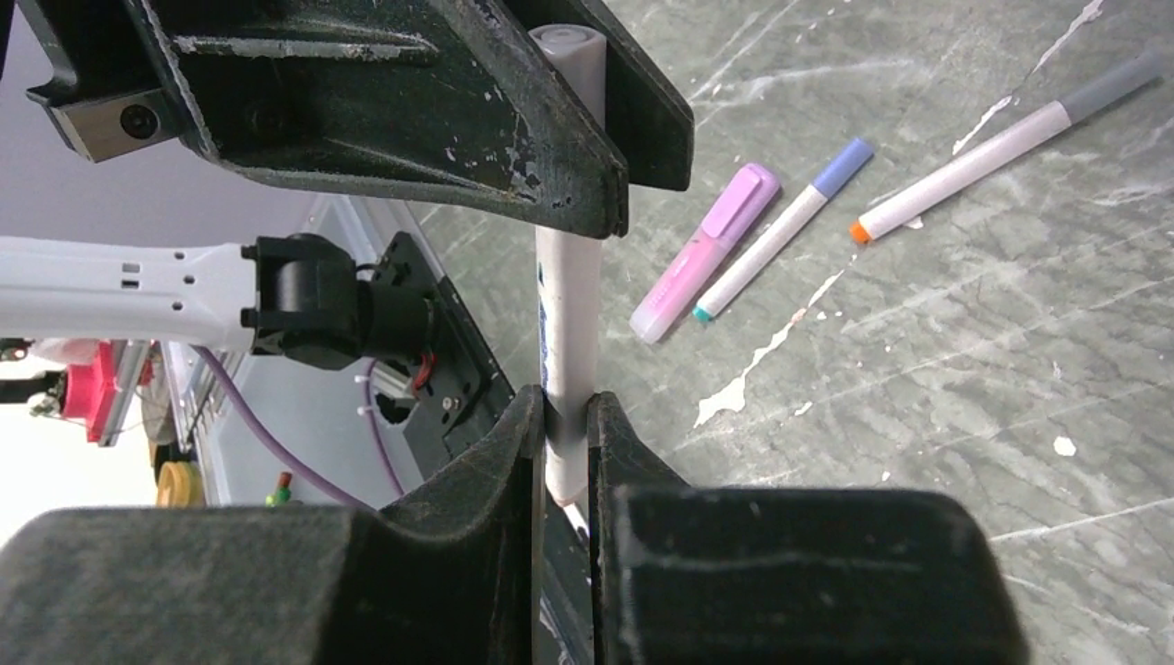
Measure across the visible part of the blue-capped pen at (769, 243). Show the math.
True size ~ 12.1 cm
Endpoints: (697, 318), (866, 144)
Size in the image = sqrt((866 - 697)**2 + (318 - 144)**2) = 243 px
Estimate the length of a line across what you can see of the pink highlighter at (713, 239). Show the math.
True size ~ 11.6 cm
Endpoints: (639, 335), (766, 171)
Size in the image = sqrt((766 - 639)**2 + (335 - 171)**2) = 207 px
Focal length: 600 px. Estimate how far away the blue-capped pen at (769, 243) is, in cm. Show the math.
Distance from the camera = focal length * true size / size in the image = 600 * 12.1 / 243 = 29.9 cm
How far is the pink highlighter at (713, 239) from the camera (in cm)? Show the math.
Distance from the camera = focal length * true size / size in the image = 600 * 11.6 / 207 = 33.6 cm
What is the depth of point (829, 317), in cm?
30.0
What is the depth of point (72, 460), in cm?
191.4
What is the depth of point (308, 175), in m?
0.11
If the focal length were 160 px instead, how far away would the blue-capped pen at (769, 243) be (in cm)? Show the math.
Distance from the camera = focal length * true size / size in the image = 160 * 12.1 / 243 = 8.0 cm
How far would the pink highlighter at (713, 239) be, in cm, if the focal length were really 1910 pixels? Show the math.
Distance from the camera = focal length * true size / size in the image = 1910 * 11.6 / 207 = 107.0 cm
